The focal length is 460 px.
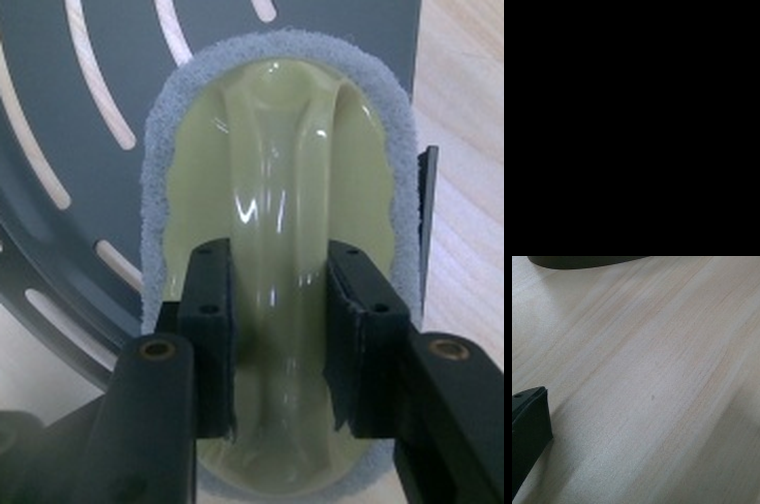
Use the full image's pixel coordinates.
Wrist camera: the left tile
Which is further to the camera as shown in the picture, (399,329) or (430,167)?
(430,167)

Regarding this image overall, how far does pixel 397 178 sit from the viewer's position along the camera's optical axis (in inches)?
4.78

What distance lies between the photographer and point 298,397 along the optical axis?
0.093 m

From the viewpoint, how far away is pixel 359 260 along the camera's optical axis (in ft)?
0.310

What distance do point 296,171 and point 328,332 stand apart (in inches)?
1.28

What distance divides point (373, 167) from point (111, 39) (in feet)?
0.475

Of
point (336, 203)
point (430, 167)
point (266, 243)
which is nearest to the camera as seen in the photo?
point (266, 243)

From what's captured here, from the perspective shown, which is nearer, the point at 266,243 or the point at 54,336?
the point at 266,243

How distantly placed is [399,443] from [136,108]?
6.81 inches

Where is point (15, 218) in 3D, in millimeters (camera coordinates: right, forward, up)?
(-108, 204, 15)

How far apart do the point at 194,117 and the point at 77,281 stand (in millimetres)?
126

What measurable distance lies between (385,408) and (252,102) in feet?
0.207

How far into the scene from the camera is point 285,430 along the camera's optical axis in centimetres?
9.4

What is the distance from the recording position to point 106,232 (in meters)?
0.204

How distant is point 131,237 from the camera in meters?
0.204

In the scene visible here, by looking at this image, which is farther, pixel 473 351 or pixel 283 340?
pixel 283 340

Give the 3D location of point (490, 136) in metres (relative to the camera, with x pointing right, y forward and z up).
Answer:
(0.099, 0.193, 0.048)

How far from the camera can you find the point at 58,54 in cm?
20.0

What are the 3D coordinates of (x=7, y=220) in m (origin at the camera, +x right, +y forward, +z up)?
(-0.112, 0.204, 0.014)

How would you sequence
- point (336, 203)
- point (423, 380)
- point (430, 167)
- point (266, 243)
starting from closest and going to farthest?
point (423, 380)
point (266, 243)
point (336, 203)
point (430, 167)

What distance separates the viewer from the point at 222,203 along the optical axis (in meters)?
0.112

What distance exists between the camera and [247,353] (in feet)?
0.307
